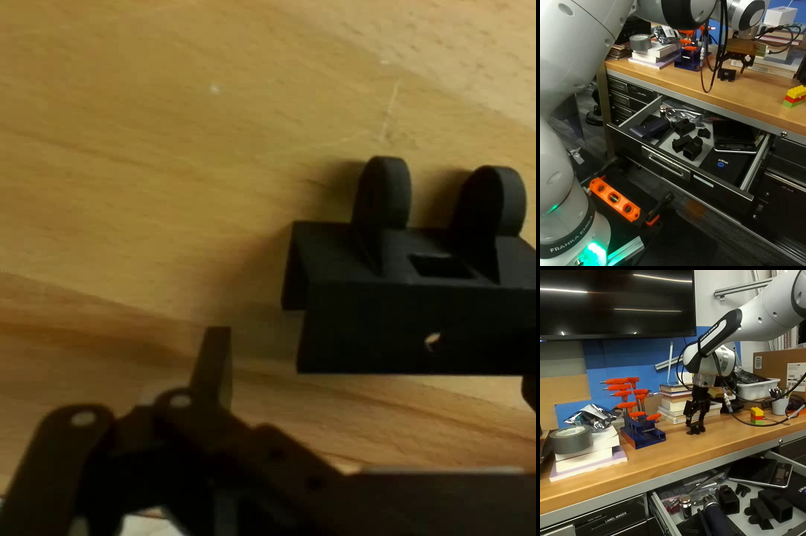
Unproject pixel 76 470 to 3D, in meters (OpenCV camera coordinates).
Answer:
(-0.032, 0.034, 0.093)

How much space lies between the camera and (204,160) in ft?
0.494

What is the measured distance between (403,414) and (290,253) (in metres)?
0.095

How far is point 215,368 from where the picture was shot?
131 millimetres

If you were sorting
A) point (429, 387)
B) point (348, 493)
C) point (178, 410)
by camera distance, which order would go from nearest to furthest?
point (348, 493), point (178, 410), point (429, 387)

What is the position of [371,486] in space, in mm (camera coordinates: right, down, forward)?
(16, 34, 86)

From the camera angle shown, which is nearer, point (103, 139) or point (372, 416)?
point (103, 139)

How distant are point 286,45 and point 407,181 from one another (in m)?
0.046

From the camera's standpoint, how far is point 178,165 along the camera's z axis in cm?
15.1

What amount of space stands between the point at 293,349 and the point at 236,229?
51mm

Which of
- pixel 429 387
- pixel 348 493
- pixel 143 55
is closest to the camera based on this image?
pixel 348 493

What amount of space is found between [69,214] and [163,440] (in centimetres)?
7.5

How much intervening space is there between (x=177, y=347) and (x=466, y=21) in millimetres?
129

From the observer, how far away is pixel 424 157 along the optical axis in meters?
0.158

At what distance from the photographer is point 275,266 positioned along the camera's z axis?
171 millimetres

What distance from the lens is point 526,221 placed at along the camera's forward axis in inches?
6.85

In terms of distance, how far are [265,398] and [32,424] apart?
0.273 ft

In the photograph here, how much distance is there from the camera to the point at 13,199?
0.150m

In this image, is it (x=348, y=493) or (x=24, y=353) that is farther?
(x=24, y=353)

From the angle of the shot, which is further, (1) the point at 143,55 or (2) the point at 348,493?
(1) the point at 143,55

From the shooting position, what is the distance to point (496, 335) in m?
0.148

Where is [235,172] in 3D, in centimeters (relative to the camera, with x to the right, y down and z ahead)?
(-0.9, -2.7, 15.3)

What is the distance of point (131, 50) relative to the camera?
0.134 m
